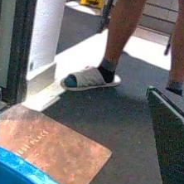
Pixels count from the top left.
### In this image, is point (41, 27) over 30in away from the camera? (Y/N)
Y

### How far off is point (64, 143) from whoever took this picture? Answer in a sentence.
In camera coordinates, point (64, 143) has a depth of 1.036m.

